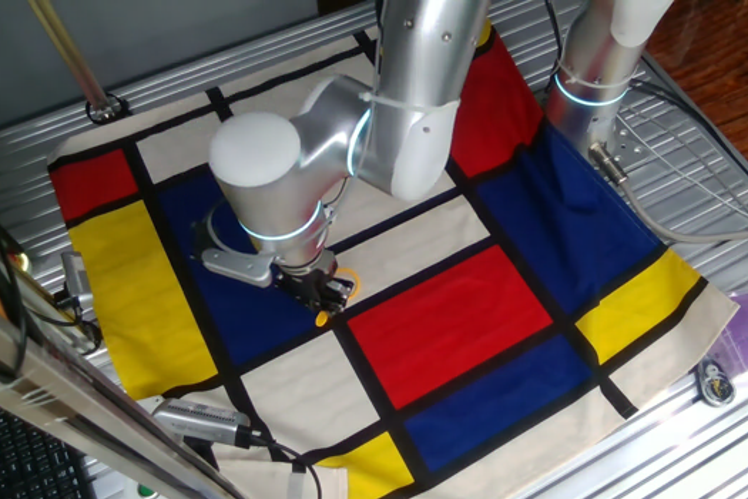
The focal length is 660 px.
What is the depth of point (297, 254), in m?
0.806
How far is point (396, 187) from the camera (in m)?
0.715
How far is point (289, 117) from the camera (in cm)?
66.2
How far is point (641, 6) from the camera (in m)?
0.887
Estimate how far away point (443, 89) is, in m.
0.671
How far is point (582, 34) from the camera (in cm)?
99.0
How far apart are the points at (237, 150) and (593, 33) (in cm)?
59.1
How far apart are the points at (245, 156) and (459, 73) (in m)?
0.230
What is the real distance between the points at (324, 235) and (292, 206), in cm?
11.5
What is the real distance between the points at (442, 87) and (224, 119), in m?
0.220
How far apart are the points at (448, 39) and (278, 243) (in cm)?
30.6
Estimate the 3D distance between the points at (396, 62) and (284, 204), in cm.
19.3
